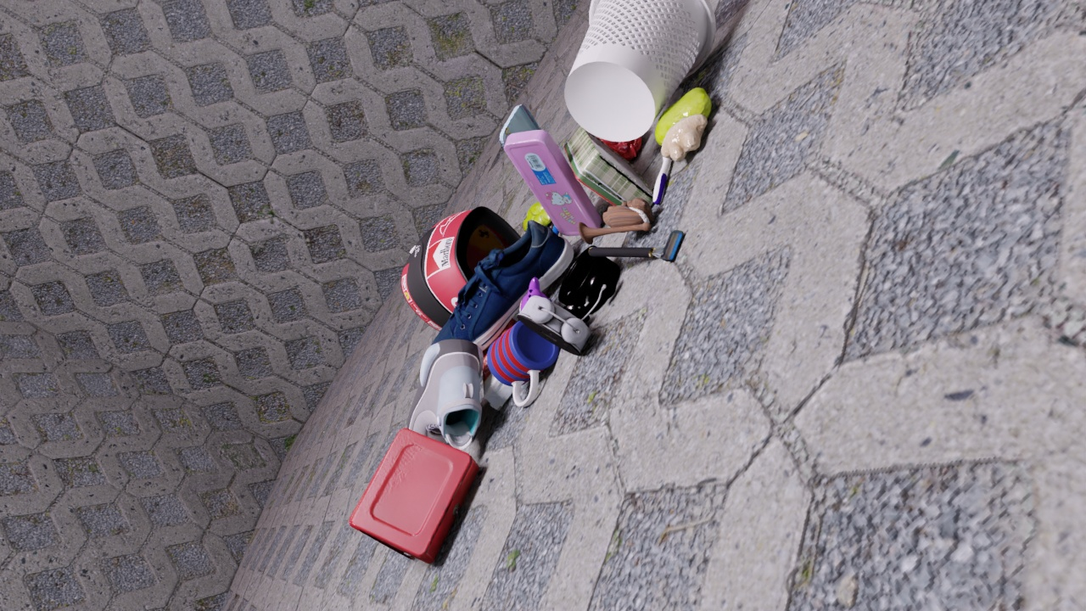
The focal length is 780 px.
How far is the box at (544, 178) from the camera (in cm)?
117.7
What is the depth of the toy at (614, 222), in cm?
102.9
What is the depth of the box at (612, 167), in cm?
112.9
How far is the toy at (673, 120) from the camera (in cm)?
104.3
